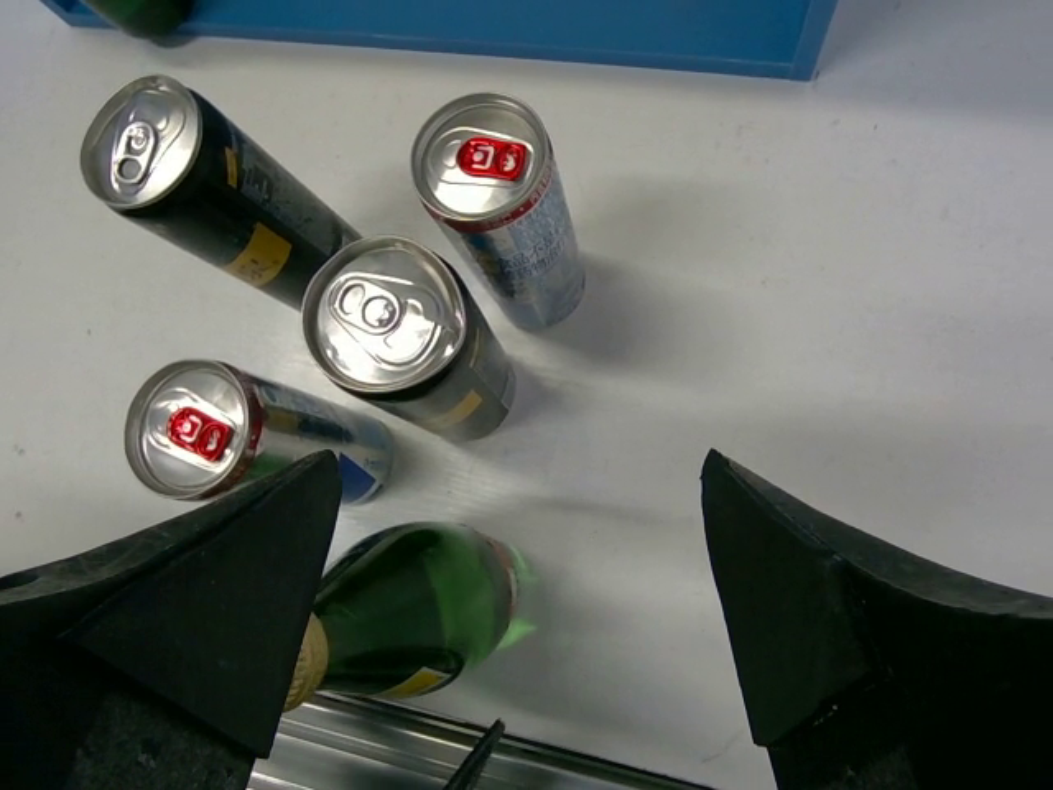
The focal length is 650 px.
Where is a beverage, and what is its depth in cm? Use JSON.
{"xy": [209, 427], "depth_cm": 23.1}
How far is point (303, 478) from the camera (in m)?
0.129
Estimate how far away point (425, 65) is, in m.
0.401
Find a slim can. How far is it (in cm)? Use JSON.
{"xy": [166, 160], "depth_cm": 24.0}
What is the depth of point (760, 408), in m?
0.326
